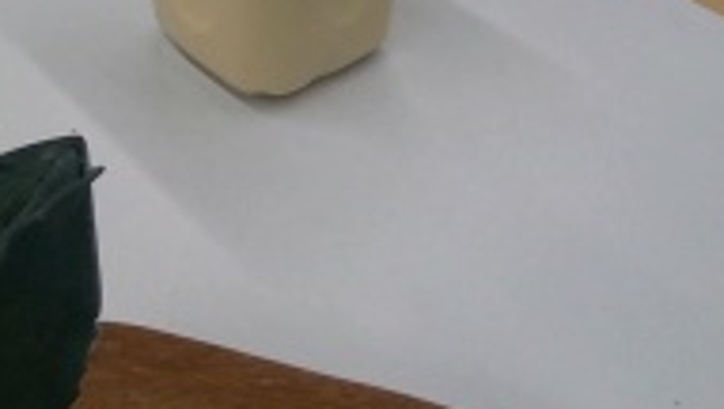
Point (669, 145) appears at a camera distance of 33 cm.
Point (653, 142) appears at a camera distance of 33 cm.
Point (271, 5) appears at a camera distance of 29 cm.
